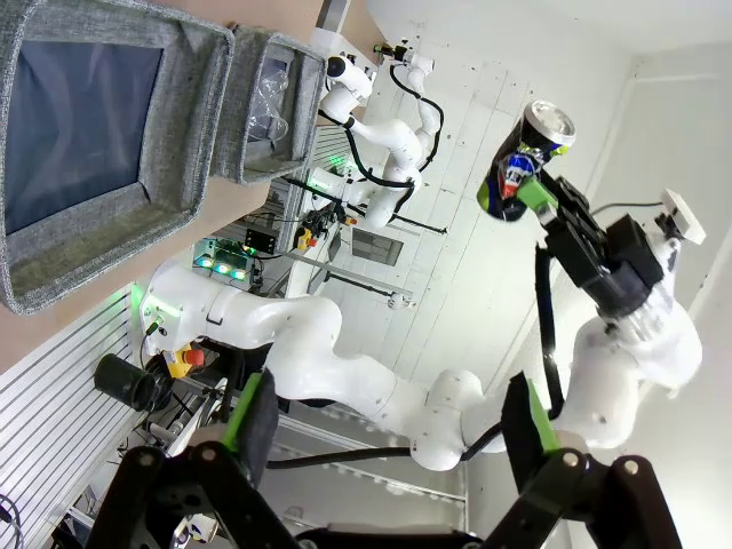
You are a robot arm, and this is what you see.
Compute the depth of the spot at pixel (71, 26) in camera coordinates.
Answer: It's roughly 0.22 meters from the lens.
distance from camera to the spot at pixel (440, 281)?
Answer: Its depth is about 3.86 meters.
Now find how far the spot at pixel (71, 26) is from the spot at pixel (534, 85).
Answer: About 3.51 meters apart.
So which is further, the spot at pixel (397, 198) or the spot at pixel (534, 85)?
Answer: The spot at pixel (534, 85), it's more distant.
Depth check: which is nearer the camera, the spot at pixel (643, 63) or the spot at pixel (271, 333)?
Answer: The spot at pixel (271, 333), I think.
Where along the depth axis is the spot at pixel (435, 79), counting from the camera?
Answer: 3.16 meters or so.
